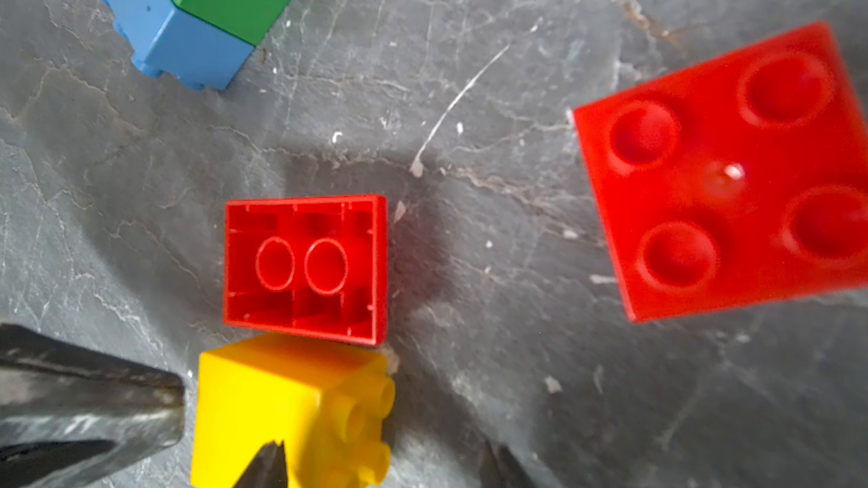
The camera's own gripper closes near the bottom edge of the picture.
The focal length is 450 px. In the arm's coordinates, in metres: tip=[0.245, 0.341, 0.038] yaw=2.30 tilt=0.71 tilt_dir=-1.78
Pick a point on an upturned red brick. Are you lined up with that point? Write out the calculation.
Upturned red brick: pixel (305, 270)
Spot straight below the gripper: (436, 424)
Error right in the image ≈ -0.025 m
Error up in the image ≈ 0.037 m
Image right, in the arm's axes = (cos(yaw), sin(yaw)) = (cos(2.30), sin(2.30)) = (-0.666, 0.746)
Image up, in the arm's axes = (-sin(yaw), cos(yaw)) = (-0.746, -0.666)
Move = error right * image right + error up * image up = -0.025 * (-0.666, 0.746) + 0.037 * (-0.746, -0.666) = (-0.011, -0.043) m
Goal = tip + move = (0.245, 0.341) + (-0.011, -0.043) = (0.234, 0.298) m
Distance to move = sqrt((-0.011)^2 + (-0.043)^2) = 0.044 m
Lined up (within 0.02 m)? 0.044 >= 0.02, so no
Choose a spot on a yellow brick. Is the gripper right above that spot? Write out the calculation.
Yellow brick: pixel (282, 426)
Spot straight below the gripper: (436, 424)
Error right in the image ≈ -0.024 m
Error up in the image ≈ 0.004 m
Image right, in the arm's axes = (cos(yaw), sin(yaw)) = (cos(2.30), sin(2.30)) = (-0.666, 0.746)
Image up, in the arm's axes = (-sin(yaw), cos(yaw)) = (-0.746, -0.666)
Move = error right * image right + error up * image up = -0.024 * (-0.666, 0.746) + 0.004 * (-0.746, -0.666) = (0.013, -0.021) m
Goal = tip + move = (0.245, 0.341) + (0.013, -0.021) = (0.258, 0.320) m
Distance to move = sqrt(0.013^2 + (-0.021)^2) = 0.025 m
Lined up (within 0.02 m)? 0.025 >= 0.02, so no
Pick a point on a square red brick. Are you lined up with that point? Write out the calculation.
Square red brick: pixel (738, 172)
Spot straight below the gripper: (436, 424)
Error right in the image ≈ 0.059 m
Error up in the image ≈ 0.052 m
Image right, in the arm's axes = (cos(yaw), sin(yaw)) = (cos(2.30), sin(2.30)) = (-0.666, 0.746)
Image up, in the arm's axes = (-sin(yaw), cos(yaw)) = (-0.746, -0.666)
Move = error right * image right + error up * image up = 0.059 * (-0.666, 0.746) + 0.052 * (-0.746, -0.666) = (-0.078, 0.009) m
Goal = tip + move = (0.245, 0.341) + (-0.078, 0.009) = (0.167, 0.350) m
Distance to move = sqrt((-0.078)^2 + 0.009^2) = 0.079 m
Lined up (within 0.02 m)? 0.079 >= 0.02, so no
